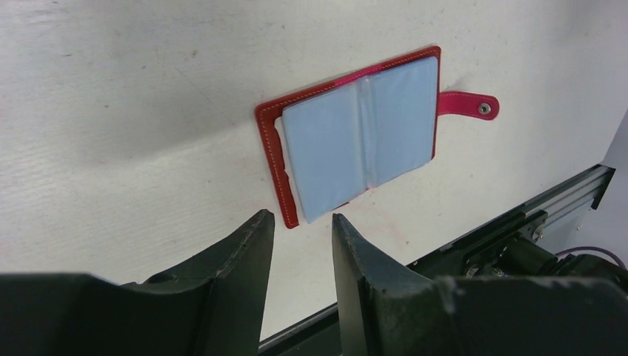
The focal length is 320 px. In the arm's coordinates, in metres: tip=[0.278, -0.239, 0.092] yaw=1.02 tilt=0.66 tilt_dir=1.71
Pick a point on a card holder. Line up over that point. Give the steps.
Card holder: pixel (358, 120)
Spot straight below the gripper: (241, 156)
Gap right in the image ≈ 0.089 m
Gap up in the image ≈ 0.014 m
Image right, in the arm's axes = (cos(yaw), sin(yaw)) = (cos(1.02), sin(1.02)) = (0.523, 0.852)
Image up, in the arm's axes = (-sin(yaw), cos(yaw)) = (-0.852, 0.523)
Move = gap right × image right + gap up × image up = 0.089 × (0.523, 0.852) + 0.014 × (-0.852, 0.523) = (0.035, 0.083) m
Goal = tip + move = (0.278, -0.239) + (0.035, 0.083) = (0.313, -0.156) m
Length of the move = √(0.035² + 0.083²) = 0.090 m
Lined up before moving (within 0.02 m)? 0.090 ≥ 0.02, so no
